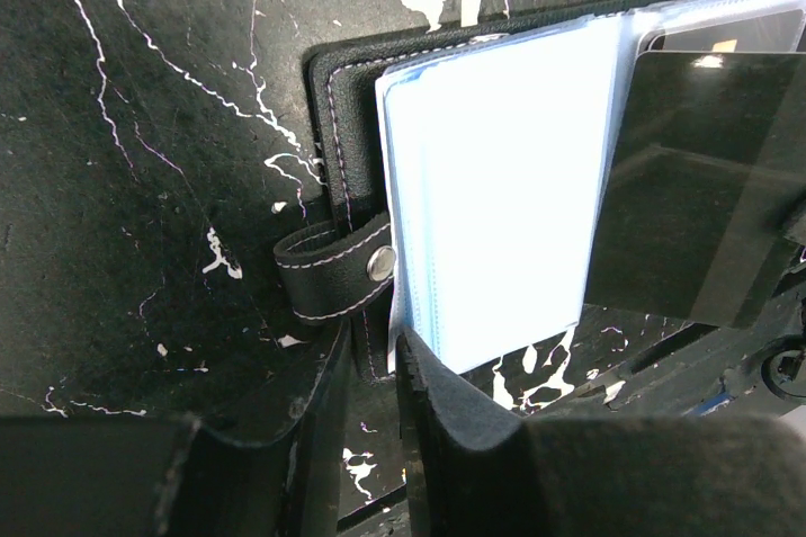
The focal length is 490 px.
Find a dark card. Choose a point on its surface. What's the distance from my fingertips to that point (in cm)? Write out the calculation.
Where the fingertips would meet: pixel (369, 333), depth ≈ 14.9 cm
Dark card: pixel (739, 137), depth ≈ 12.7 cm
Forward = object depth − fingertip depth = 12.7 − 14.9 = -2.2 cm
Right of the fingertips ≈ 9.8 cm
Down from the fingertips ≈ -5.4 cm
Distance = √(forward² + right² + down²) = √((-2.2)² + 9.8² + (-5.4)²) = 11.4 cm
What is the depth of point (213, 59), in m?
0.10
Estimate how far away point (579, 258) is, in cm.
15.0
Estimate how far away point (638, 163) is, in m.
0.14
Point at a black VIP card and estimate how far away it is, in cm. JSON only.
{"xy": [762, 34], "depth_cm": 13.6}
